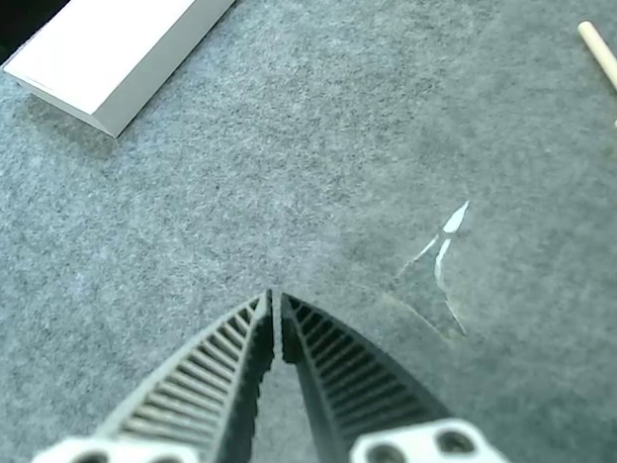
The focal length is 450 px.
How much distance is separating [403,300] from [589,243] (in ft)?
0.233

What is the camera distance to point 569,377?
0.149 m

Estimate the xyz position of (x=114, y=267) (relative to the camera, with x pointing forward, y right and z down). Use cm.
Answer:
(21.8, -9.4, 1.8)

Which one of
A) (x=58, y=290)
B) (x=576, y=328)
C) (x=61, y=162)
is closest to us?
(x=576, y=328)

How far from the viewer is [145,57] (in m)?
0.254

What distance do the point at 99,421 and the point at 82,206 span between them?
11.4cm

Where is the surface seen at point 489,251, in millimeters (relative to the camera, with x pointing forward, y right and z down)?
(175, 71, 8)

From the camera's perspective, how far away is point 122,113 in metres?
0.255

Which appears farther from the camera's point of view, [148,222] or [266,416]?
[148,222]

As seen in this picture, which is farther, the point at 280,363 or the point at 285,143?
the point at 285,143

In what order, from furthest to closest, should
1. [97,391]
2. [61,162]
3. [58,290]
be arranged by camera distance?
[61,162], [58,290], [97,391]

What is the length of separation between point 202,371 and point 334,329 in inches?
1.34

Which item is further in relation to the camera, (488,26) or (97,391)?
(488,26)

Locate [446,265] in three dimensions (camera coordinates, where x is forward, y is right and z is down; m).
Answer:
(0.177, 0.055, 0.013)

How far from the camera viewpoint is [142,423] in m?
0.083

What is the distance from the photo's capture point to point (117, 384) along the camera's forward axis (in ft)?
0.624

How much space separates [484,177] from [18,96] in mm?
302

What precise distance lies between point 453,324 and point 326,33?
17.6cm

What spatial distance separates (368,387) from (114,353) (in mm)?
145

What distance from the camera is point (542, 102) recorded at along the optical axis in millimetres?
197

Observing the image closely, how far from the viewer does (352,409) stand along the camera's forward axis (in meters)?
0.086

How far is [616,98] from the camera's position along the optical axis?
0.188 m

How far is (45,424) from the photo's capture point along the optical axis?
0.190 metres
